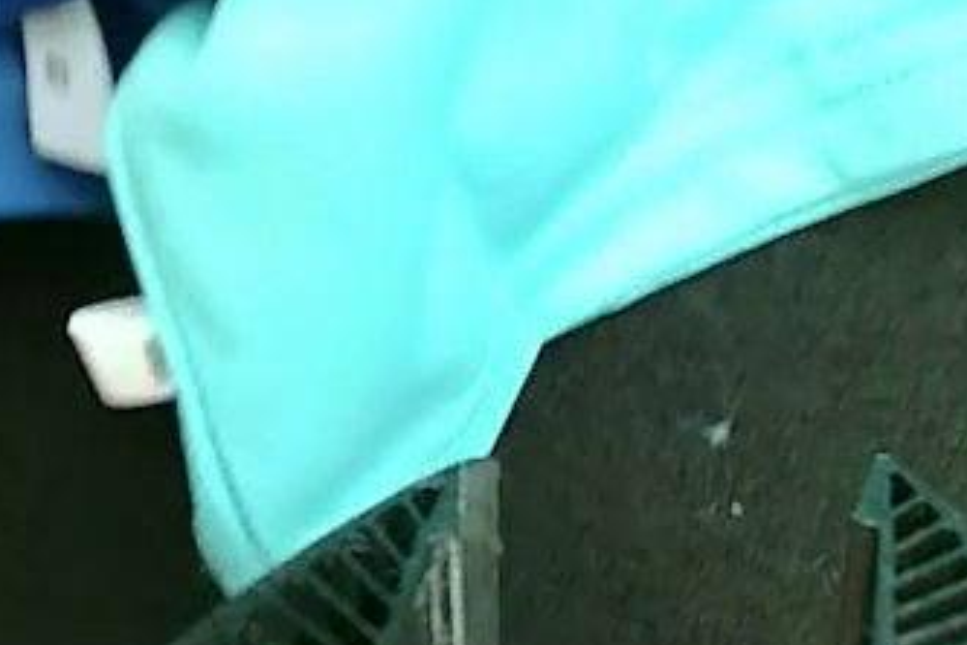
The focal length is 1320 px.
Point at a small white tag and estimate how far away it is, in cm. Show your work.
Location: (65, 53)
Endpoints: (63, 5), (75, 167)
Span in pixels = sqrt((75 - 63)^2 + (167 - 5)^2) = 162 px
Real span ≈ 1.9 cm
Depth = focal length * real span / span in pixels = 1320 * 1.9 / 162 = 15.5 cm
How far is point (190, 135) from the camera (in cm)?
14.0
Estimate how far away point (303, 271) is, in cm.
14.8
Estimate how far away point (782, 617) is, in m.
0.204
